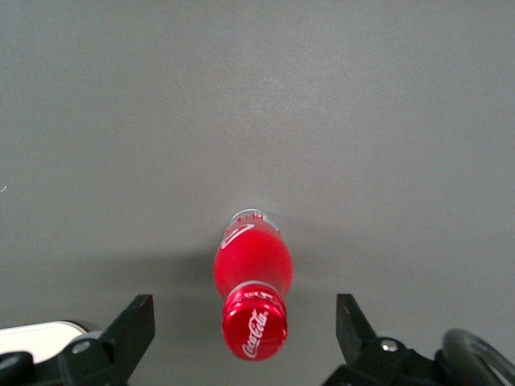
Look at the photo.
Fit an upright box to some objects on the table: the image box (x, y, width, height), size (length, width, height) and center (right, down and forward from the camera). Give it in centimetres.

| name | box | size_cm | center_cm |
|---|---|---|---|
| red Coca-Cola bottle | [214, 209, 79, 151] | [4.2, 3.4, 18.9] | [-0.4, 3.8, 20.8] |

